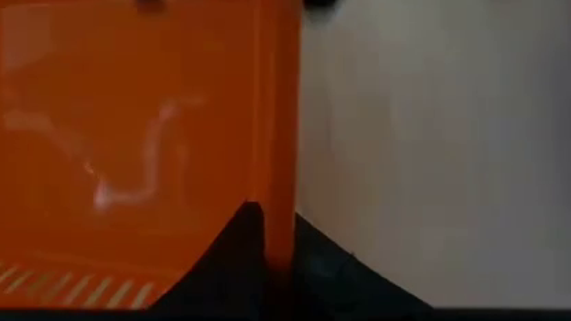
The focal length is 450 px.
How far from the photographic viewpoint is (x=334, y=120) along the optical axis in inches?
7.89

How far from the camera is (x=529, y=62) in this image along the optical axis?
0.648ft

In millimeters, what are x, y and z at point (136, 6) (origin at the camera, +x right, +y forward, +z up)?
(-65, 185, 67)

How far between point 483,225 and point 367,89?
7.2 centimetres

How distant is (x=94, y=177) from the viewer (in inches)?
7.77

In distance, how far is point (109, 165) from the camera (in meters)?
0.196

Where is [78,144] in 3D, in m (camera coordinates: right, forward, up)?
(-0.096, 0.197, 0.007)

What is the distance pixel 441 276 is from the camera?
0.599 ft

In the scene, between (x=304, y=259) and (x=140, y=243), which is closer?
(x=304, y=259)

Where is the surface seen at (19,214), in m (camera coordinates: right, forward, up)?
(-0.130, 0.203, -0.027)

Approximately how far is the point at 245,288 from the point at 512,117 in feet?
0.543

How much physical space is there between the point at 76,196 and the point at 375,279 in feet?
0.557

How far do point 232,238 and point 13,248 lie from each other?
174 mm

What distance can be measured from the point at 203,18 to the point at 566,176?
0.156m

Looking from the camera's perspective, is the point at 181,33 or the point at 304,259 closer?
the point at 304,259

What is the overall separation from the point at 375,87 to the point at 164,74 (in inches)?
3.66

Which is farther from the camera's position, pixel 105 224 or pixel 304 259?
pixel 105 224

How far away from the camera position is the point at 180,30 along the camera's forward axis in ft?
0.603

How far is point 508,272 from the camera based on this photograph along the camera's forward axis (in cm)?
18.1

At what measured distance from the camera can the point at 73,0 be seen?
189 millimetres

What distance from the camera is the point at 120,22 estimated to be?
187mm
